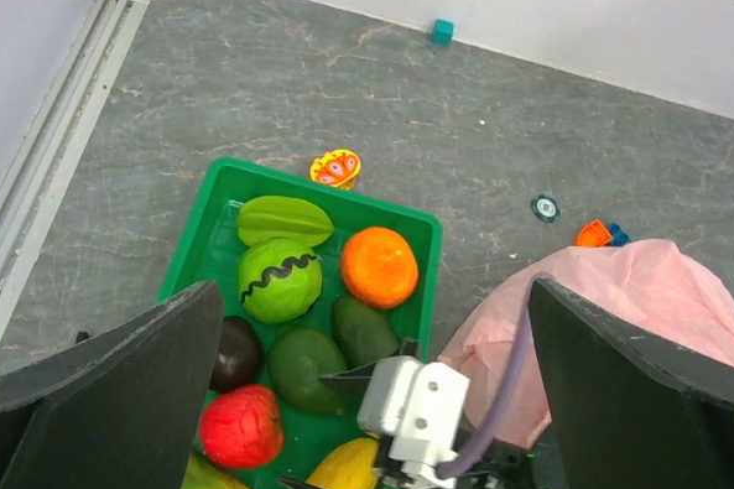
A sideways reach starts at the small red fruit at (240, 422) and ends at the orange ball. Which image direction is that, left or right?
right
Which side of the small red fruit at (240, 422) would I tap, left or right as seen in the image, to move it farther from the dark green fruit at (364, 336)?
right
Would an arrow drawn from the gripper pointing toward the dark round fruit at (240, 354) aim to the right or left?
left
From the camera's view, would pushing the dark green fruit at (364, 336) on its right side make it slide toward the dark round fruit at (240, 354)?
yes
